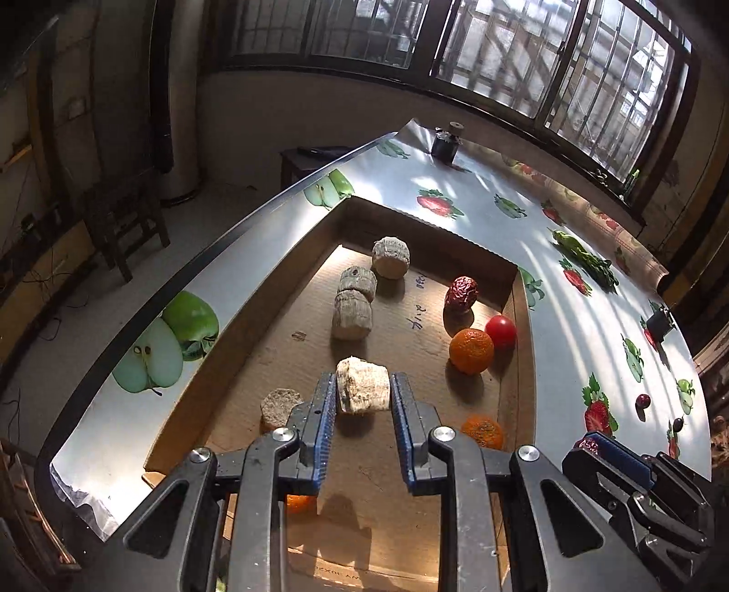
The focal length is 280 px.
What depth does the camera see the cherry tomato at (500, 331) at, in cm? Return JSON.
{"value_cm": 22.4}

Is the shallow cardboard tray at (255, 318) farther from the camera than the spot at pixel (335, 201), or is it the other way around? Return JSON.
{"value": "spot at pixel (335, 201)"}

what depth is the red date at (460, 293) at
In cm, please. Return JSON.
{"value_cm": 23.9}

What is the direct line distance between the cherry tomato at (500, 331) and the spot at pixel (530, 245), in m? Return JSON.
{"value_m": 0.262}

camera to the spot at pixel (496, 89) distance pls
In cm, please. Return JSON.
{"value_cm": 93.3}

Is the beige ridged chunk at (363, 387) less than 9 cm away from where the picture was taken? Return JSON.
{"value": false}

